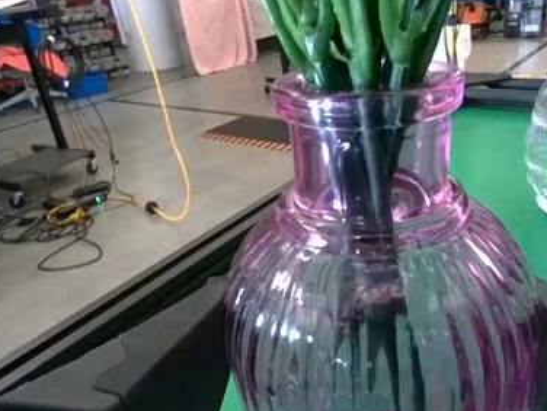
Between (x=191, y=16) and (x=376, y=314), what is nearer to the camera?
(x=376, y=314)

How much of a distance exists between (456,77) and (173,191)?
2.664m

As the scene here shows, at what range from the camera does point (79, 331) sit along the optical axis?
0.715ft

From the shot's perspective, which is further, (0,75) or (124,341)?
(0,75)

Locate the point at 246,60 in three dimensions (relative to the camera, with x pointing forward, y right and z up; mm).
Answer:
(5902, -316, 1779)

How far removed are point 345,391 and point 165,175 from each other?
2915 millimetres

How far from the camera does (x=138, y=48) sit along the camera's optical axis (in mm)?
5958

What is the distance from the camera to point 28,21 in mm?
2821

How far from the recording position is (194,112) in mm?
4152

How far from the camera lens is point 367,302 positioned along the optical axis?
2.72 inches

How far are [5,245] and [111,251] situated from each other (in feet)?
1.961

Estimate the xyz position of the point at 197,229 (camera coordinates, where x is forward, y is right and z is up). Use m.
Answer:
(2.208, -0.344, -0.111)

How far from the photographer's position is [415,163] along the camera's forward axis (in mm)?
69

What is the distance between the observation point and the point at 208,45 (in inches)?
222.86

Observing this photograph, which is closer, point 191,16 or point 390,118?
point 390,118

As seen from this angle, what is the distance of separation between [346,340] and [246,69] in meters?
5.770

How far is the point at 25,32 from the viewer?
285.7 centimetres
